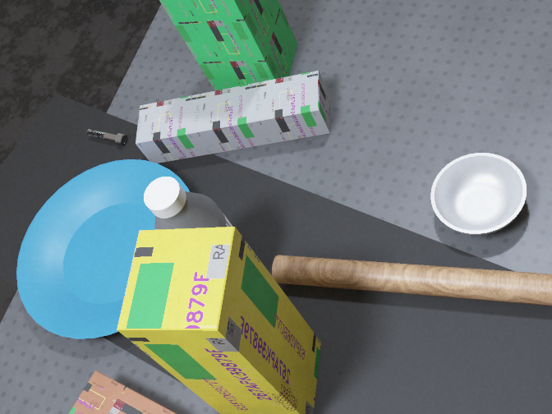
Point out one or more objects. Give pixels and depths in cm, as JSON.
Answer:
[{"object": "box", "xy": [234, 118], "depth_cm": 83.5}, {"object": "plate", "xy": [86, 248], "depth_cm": 86.0}, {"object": "bolt", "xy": [108, 136], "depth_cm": 91.9}, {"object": "bowl", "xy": [478, 194], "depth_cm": 75.4}]

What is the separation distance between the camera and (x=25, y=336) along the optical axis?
837 mm

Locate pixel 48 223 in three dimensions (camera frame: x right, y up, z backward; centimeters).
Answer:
(-23.4, -1.6, -87.7)

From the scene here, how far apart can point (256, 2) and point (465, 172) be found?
0.25m

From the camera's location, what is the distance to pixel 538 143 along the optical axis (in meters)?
0.77

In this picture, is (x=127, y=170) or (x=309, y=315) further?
(x=127, y=170)

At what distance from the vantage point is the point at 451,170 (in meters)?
0.76

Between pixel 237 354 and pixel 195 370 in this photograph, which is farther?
pixel 195 370

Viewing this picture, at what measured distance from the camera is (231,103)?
0.85m

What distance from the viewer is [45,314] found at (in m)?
0.82

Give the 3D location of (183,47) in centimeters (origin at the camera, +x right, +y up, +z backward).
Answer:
(-10.4, 18.0, -96.7)

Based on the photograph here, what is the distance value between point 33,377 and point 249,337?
32.3cm

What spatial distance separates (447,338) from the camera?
0.70 meters

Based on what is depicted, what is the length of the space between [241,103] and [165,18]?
220 millimetres

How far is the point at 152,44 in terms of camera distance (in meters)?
0.98

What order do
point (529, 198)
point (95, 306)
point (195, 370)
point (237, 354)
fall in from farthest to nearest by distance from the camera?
point (95, 306)
point (529, 198)
point (195, 370)
point (237, 354)

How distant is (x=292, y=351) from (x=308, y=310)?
95 mm

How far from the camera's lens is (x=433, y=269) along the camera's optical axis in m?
0.71
